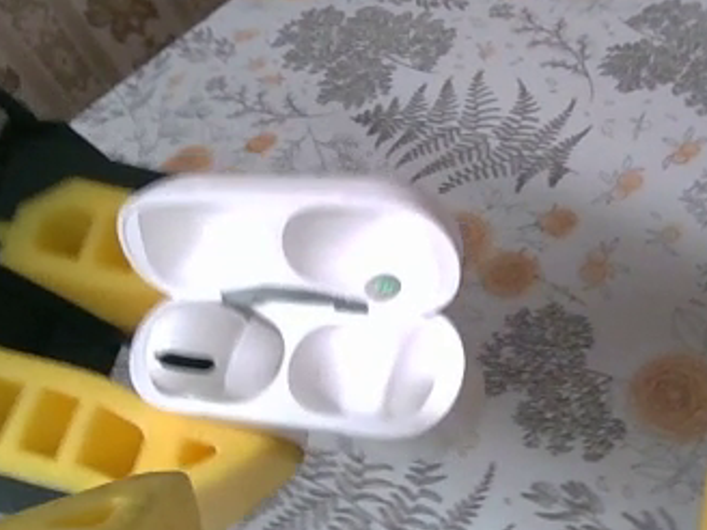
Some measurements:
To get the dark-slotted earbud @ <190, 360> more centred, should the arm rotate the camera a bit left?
yes

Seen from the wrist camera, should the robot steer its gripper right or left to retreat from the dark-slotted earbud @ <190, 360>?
right

